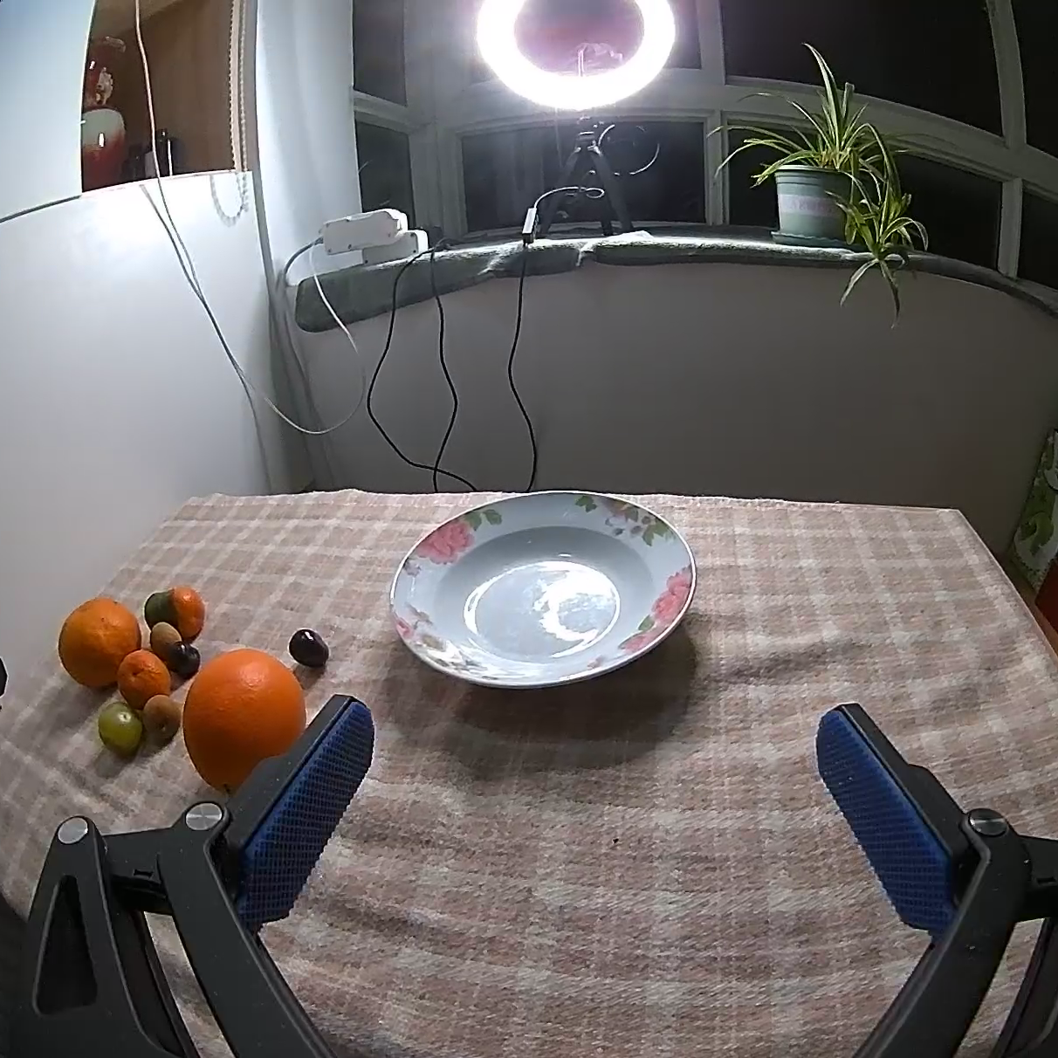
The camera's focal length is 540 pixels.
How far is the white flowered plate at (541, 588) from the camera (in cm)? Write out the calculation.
Physical size ~ 17.5 cm
Opposite edges: (395, 619), (693, 559)
Size in pixels = sqrt((693 - 395)**2 + (619 - 559)**2) = 304 px
Depth = focal length * physical size / size in pixels = 540 * 17.5 / 304 = 31.1 cm
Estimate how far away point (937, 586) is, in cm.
32.6
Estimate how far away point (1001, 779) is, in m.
0.195
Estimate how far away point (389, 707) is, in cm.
27.3
